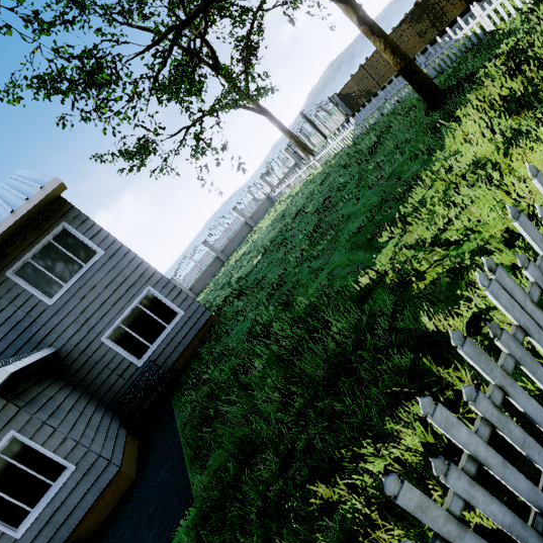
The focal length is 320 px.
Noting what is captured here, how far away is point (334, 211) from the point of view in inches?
345

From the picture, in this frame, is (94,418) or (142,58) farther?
(94,418)

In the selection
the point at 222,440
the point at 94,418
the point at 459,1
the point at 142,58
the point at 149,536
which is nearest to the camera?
the point at 222,440

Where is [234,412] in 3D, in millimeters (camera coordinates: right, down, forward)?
(-538, 2061, 4933)

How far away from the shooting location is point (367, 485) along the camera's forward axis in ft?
8.87

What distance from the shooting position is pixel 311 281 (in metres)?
6.60

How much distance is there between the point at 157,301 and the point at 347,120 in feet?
79.6

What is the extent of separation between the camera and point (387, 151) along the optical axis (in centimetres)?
876

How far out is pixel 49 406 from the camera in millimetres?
7361

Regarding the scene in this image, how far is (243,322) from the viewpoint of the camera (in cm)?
888

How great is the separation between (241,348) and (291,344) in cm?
266

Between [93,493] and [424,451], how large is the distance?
23.2ft

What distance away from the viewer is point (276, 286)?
27.6 feet

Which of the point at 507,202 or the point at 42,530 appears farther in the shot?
the point at 42,530

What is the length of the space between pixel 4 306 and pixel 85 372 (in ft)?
8.94

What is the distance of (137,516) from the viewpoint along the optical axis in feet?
19.3

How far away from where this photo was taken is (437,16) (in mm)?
18491

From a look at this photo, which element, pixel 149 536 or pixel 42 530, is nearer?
pixel 149 536

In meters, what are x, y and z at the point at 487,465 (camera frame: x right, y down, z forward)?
(1.05, 0.93, 1.57)

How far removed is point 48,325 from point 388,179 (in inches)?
385

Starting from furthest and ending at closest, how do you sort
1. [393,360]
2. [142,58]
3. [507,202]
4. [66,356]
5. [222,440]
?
[66,356] → [142,58] → [222,440] → [507,202] → [393,360]

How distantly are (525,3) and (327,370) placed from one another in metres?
11.4

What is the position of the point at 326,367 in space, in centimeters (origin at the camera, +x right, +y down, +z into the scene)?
(69, 119, 409)
